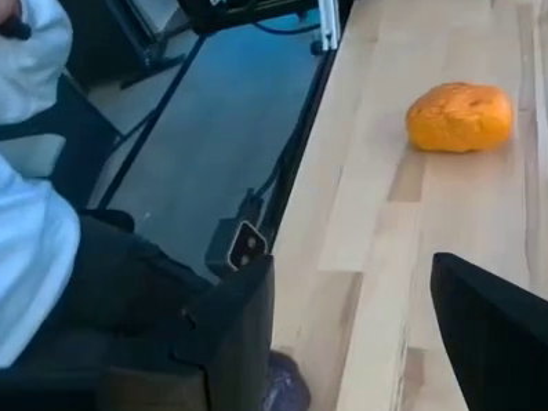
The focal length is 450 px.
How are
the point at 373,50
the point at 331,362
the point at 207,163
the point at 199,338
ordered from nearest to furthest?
the point at 199,338 → the point at 331,362 → the point at 373,50 → the point at 207,163

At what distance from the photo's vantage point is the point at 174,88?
2477mm

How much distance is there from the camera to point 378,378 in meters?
0.311

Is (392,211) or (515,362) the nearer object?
(515,362)

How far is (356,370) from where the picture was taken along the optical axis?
32.2 centimetres

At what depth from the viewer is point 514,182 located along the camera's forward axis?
0.349 metres

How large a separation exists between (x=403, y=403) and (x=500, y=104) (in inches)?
9.58

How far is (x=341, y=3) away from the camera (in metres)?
0.616

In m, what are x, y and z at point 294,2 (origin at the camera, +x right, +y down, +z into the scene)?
(0.032, -0.306, 0.662)

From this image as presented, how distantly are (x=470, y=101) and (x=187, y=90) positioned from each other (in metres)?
2.194

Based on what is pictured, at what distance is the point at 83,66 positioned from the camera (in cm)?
277.0

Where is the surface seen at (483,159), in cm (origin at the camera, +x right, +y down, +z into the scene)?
(18.5, -4.1, 37.5)

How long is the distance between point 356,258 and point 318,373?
9.7 cm

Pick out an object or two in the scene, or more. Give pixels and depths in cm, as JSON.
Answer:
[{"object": "orange fruit", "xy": [457, 117], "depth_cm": 35.8}]

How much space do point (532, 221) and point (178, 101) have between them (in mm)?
2222

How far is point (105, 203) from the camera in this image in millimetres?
2087

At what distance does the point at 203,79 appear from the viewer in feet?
7.833

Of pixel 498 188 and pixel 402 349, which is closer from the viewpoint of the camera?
pixel 402 349
